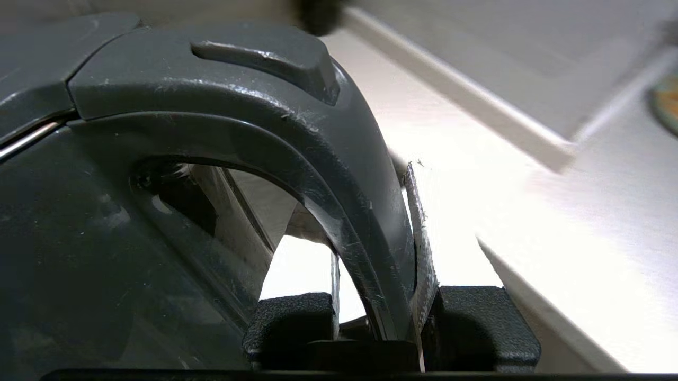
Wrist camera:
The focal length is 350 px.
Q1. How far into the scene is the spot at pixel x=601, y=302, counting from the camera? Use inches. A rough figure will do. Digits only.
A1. 15

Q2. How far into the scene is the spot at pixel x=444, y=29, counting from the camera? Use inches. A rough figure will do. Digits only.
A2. 20

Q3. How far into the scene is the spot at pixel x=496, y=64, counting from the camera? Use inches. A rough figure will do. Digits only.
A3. 21

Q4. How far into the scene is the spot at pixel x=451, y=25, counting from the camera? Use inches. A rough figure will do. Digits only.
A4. 19

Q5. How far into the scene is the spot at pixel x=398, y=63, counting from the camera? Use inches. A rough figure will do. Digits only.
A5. 19

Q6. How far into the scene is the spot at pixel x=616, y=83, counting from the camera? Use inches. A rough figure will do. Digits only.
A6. 19

